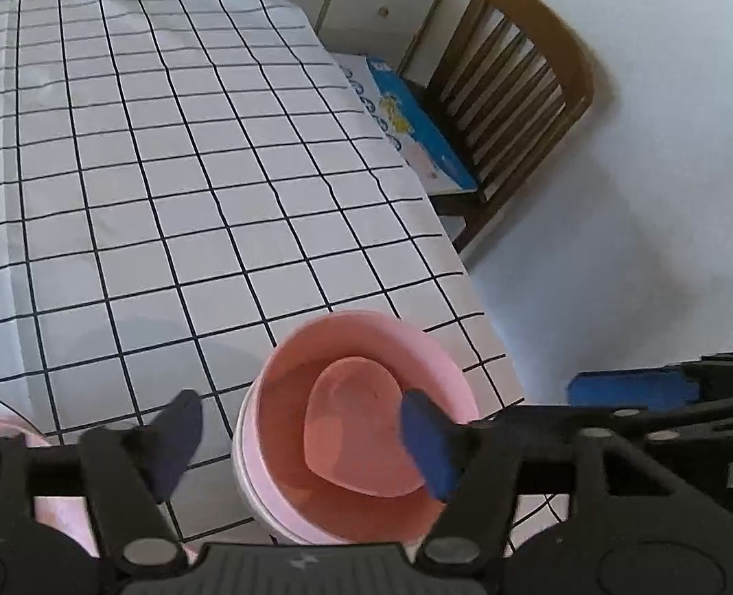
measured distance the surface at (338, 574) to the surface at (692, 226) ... 952 mm
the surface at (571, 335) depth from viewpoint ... 1072 mm
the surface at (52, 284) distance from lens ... 277 mm
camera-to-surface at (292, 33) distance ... 517 mm
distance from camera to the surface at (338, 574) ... 57 mm
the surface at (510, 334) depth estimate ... 1221 mm
